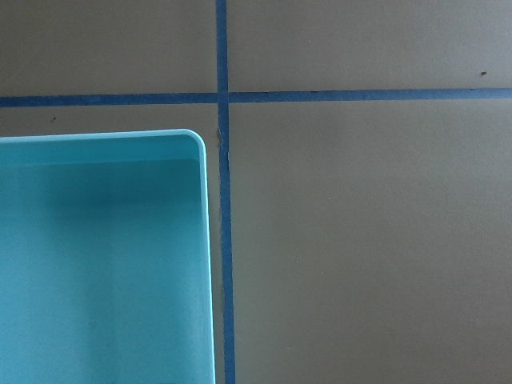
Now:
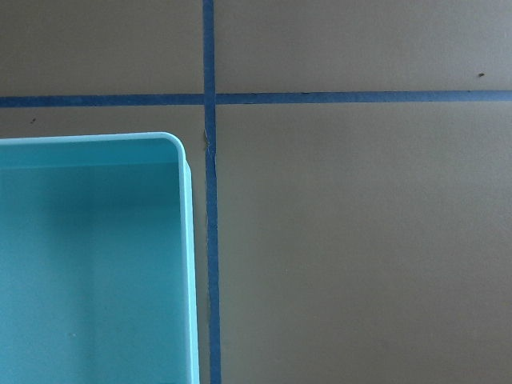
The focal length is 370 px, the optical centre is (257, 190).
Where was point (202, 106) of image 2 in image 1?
[216, 105]
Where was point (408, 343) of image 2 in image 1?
[414, 331]
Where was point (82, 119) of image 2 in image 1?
[100, 117]
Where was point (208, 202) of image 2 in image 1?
[222, 197]
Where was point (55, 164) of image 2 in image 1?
[75, 161]
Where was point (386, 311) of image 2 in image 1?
[392, 301]
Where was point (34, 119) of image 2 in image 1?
[55, 118]
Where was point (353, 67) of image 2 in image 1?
[360, 66]
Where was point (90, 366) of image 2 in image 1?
[110, 354]
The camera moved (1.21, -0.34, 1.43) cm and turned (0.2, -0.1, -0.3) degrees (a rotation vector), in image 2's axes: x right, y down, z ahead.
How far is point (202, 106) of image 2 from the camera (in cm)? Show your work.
Same point in image 1: (216, 105)
Lens distortion: small
With the camera's turn undone = (216, 105) rotated by (-0.2, 0.1, 0.3) degrees = (217, 106)
Shift in x = 217 - 202 = 15 px
Pixels from centre = 217 - 257 = -40 px
Depth = (focal length * move right - pixels from centre * move ahead) / shift = (370 * 1.21 - (-40) * 1.43) / 15 = (447.7 - (-57.2)) / 15 = 504.9 / 15 = 33.7 cm
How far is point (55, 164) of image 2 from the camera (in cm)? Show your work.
Same point in image 1: (75, 161)
Lens distortion: small
With the camera's turn undone = (75, 161) rotated by (-0.2, 0.1, 0.3) degrees = (76, 161)
Shift in x = 76 - 55 = 21 px
Pixels from centre = 76 - 257 = -181 px
Depth = (focal length * move right - pixels from centre * move ahead) / shift = (370 * 1.21 - (-181) * 1.43) / 21 = (447.7 - (-258.83)) / 21 = 706.53 / 21 = 33.6 cm
